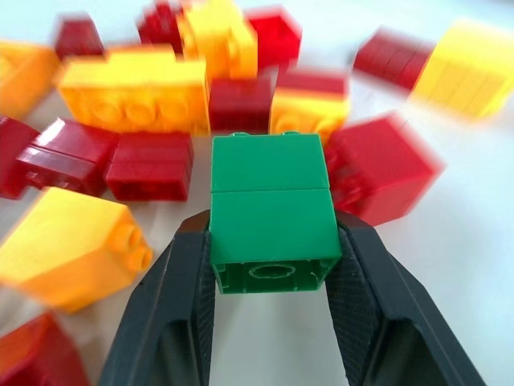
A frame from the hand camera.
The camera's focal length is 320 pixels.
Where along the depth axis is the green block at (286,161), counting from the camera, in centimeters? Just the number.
9.1
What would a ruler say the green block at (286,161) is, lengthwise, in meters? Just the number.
0.032
